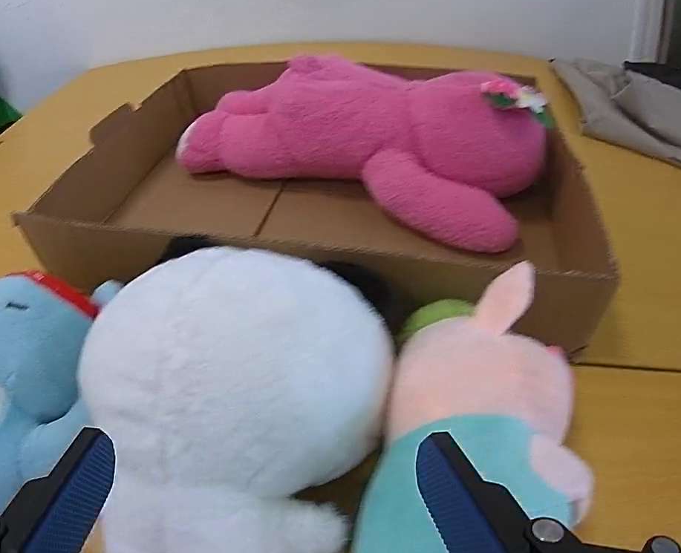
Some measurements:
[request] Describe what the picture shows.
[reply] A bright pink plush toy lies in a shallow cardboard box on a wooden table, with blue, white, and pink-and-teal plush toys in front of it and gripper fingers at the bottom edge.
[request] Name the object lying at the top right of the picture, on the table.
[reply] A crumpled grey cloth
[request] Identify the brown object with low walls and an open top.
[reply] It is a shallow cardboard box.
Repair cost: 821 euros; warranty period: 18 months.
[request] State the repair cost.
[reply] The repair cost is 821 euros.
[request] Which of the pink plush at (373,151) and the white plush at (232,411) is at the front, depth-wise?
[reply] Between the pink plush at (373,151) and the white plush at (232,411), the one that comes first in depth is the white plush.
